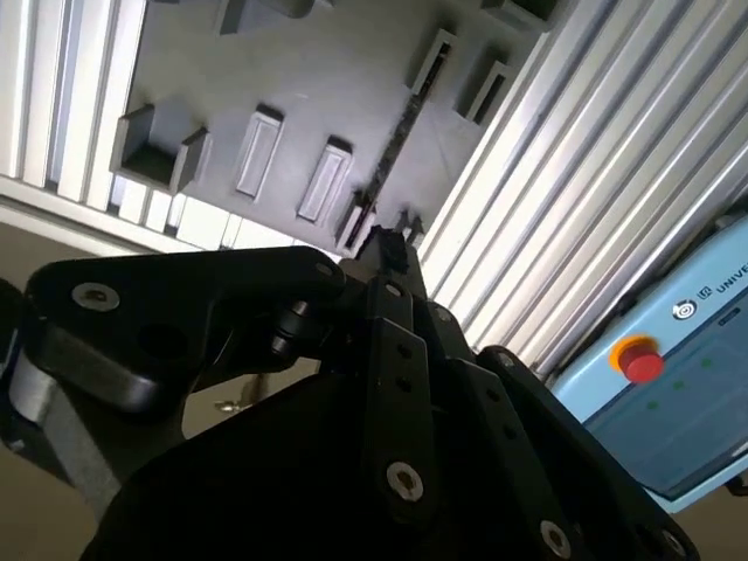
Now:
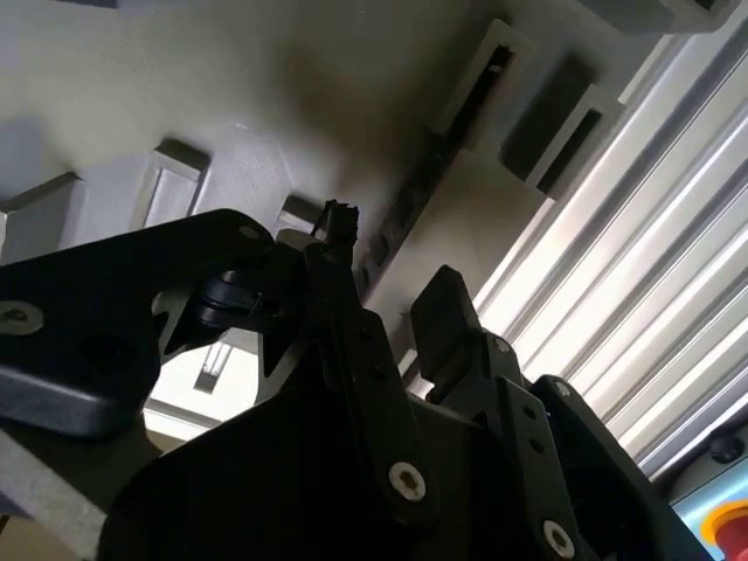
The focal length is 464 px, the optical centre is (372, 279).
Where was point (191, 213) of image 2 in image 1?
[272, 150]
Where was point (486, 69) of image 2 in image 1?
[438, 56]
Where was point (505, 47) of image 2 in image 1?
[447, 43]
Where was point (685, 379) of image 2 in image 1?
[596, 256]
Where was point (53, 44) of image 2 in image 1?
[199, 55]
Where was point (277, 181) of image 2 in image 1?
[323, 128]
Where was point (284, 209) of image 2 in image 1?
[327, 143]
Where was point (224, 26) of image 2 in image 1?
[293, 39]
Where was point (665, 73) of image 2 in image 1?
[551, 51]
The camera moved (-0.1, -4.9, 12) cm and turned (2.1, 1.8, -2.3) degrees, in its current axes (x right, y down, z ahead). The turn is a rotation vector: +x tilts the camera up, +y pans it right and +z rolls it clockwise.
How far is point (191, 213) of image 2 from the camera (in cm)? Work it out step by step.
Match in image 1: (272, 150)
Lens distortion: small
Corrected for the turn = (272, 150) rotated by (-2.1, -1.8, 2.3) degrees = (263, 163)
Shift in x = 263 − 191 = 72 px
Pixels from centre = 263 − 372 = -109 px
Depth = (focal length × move right − pixels from centre × move ahead) ÷ shift = (464 × (-0.1) − (-109) × 12) ÷ 72 = (-46.4 − (-1308)) ÷ 72 = 1261.6 ÷ 72 = 17.5 cm
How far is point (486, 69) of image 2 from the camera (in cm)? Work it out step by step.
Match in image 1: (438, 56)
Lens distortion: small
Corrected for the turn = (438, 56) rotated by (-2.1, -1.8, 2.3) degrees = (431, 80)
Shift in x = 431 − 486 = -55 px
Pixels from centre = 431 − 372 = 59 px
Depth = (focal length × move right − pixels from centre × move ahead) ÷ shift = (464 × (-0.1) − 59 × 12) ÷ (-55) = (-46.4 − 708) ÷ (-55) = -754.4 ÷ (-55) = 13.7 cm
